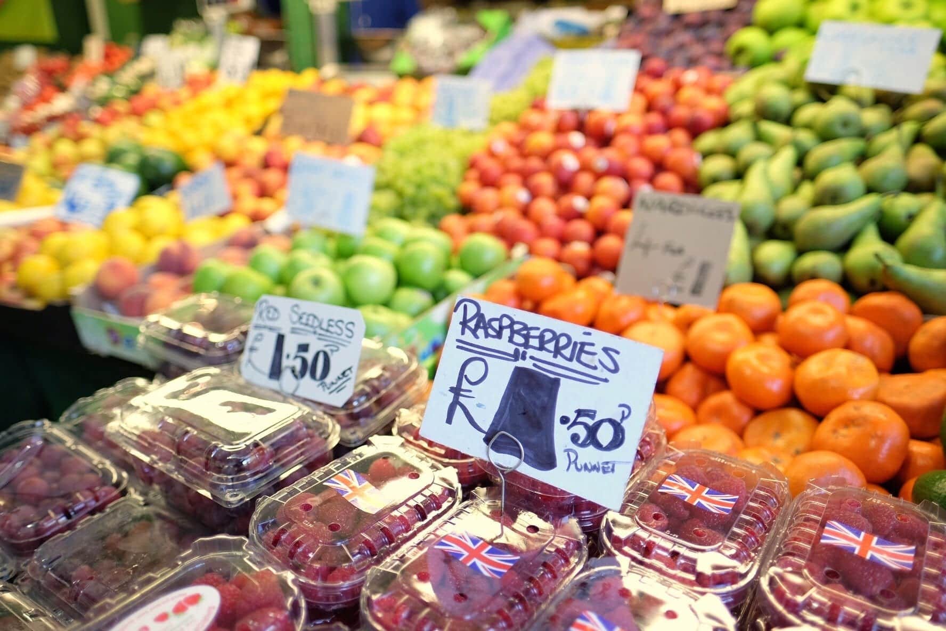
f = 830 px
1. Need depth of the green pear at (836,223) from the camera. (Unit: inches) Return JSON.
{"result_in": 37.4}
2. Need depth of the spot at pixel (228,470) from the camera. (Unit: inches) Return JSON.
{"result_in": 26.0}
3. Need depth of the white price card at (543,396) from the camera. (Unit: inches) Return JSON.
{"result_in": 23.3}
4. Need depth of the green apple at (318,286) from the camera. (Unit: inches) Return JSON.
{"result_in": 39.3}
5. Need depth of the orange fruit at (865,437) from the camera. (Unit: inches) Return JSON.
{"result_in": 26.9}
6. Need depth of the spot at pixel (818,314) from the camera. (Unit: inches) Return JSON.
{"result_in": 31.3}
